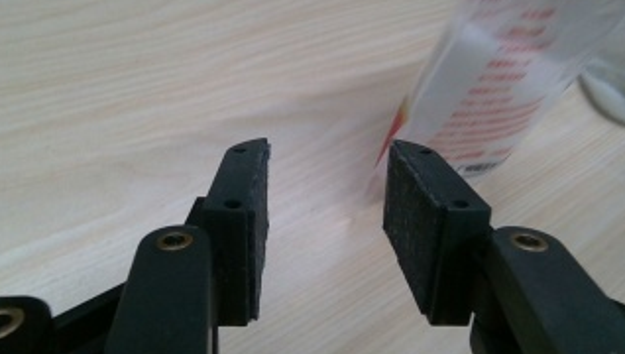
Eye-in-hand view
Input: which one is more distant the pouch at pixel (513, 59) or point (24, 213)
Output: Farther: point (24, 213)
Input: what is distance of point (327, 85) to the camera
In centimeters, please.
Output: Roughly 25.7 cm from the viewpoint.
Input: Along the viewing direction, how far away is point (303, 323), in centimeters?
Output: Close to 16.9 cm.
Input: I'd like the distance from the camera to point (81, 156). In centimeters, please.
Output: It's roughly 18.8 cm from the lens.
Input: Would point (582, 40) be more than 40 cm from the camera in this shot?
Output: No.
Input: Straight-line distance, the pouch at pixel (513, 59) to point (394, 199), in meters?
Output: Roughly 0.068 m in a straight line.
